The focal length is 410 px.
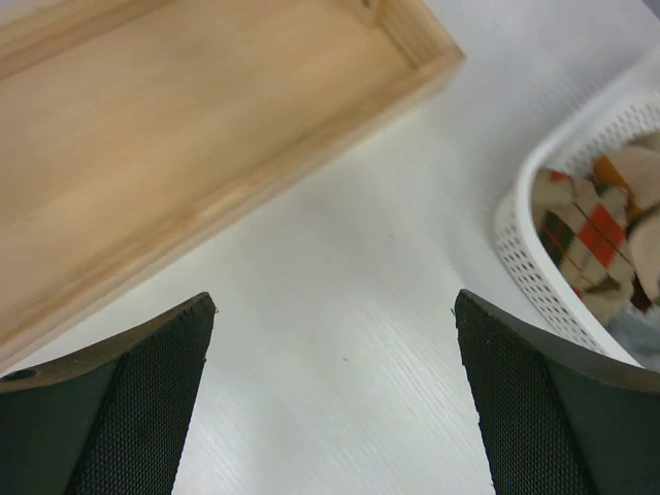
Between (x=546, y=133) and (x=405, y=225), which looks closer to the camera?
(x=405, y=225)

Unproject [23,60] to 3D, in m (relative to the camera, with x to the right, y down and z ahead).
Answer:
(-0.273, -0.165, 0.349)

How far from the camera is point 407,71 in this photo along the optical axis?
1.377ft

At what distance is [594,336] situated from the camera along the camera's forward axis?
299 millimetres

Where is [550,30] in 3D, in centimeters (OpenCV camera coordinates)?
(25.1, -25.6, 46.8)

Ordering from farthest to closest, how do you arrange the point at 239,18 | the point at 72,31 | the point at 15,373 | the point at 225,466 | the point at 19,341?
the point at 239,18
the point at 72,31
the point at 225,466
the point at 19,341
the point at 15,373

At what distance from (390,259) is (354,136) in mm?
117

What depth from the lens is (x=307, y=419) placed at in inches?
13.28

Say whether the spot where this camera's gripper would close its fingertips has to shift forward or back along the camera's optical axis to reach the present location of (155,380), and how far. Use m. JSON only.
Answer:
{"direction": "back", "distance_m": 0.048}

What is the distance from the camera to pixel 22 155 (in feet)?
1.131

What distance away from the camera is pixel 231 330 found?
0.344 meters

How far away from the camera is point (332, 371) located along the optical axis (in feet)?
1.145

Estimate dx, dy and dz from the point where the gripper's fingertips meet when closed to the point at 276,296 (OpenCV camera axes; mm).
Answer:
(-50, 23, 207)

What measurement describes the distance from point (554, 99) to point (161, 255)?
0.438 m

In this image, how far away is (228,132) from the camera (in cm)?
37.7

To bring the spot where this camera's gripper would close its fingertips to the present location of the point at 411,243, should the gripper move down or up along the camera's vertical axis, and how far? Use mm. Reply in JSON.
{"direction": "up", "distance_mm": 24}

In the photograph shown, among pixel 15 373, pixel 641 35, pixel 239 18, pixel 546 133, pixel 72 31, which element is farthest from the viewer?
pixel 641 35

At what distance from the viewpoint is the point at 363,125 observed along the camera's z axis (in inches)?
13.85

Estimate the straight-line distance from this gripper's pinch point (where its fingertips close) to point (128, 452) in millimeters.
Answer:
80

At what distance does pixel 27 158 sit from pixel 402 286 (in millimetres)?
348

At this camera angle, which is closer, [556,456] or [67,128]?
[556,456]

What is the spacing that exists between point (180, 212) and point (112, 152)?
3.28 inches

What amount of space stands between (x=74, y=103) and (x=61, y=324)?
199mm

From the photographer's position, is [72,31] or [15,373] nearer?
[15,373]

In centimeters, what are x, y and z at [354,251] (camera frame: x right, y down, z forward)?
(1.7, 0.2, 37.5)

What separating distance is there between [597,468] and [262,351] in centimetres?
29.9

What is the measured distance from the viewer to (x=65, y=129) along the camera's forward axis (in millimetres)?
355
